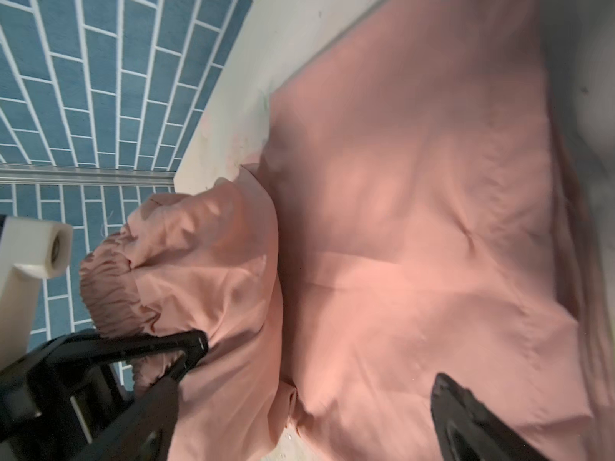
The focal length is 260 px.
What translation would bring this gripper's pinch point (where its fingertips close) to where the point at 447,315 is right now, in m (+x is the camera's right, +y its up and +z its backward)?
(0.080, 0.010, -0.051)

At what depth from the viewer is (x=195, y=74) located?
1.444 ft

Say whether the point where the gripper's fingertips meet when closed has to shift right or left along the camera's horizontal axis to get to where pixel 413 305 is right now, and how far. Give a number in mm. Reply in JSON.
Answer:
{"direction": "right", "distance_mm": 67}

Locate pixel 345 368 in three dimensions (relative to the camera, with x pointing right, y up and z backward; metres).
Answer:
(0.029, -0.099, -0.198)

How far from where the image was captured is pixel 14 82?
381 mm

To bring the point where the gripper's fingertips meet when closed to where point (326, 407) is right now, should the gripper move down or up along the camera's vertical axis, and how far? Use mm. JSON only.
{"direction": "down", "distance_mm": 88}

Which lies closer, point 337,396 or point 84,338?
point 84,338

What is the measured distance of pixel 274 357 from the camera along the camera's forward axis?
194 millimetres

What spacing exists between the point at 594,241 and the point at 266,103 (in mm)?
304

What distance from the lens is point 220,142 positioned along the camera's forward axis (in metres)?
0.440

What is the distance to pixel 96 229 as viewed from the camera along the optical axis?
65.2 cm

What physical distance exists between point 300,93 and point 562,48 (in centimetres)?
18.5

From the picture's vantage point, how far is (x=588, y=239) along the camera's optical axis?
11.4 centimetres

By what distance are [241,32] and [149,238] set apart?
1.060ft

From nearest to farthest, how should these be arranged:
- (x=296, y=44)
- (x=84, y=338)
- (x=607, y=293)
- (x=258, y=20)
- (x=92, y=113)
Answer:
(x=607, y=293) < (x=84, y=338) < (x=296, y=44) < (x=258, y=20) < (x=92, y=113)

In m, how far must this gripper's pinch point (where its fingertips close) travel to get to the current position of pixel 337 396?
0.138

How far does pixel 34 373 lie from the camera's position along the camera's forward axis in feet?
0.367

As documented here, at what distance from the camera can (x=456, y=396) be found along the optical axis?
81 millimetres

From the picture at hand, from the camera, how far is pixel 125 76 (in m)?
0.414

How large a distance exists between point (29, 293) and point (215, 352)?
0.341ft

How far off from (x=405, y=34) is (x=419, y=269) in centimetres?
13.7

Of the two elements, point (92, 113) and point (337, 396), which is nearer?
point (337, 396)

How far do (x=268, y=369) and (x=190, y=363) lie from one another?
60mm

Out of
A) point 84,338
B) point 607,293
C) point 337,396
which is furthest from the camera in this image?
point 337,396

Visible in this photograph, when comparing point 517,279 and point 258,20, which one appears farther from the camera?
point 258,20

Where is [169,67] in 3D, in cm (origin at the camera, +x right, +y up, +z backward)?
(-22.1, 24.3, -41.6)

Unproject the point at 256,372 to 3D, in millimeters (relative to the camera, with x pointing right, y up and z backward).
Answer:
(-37, -96, -183)
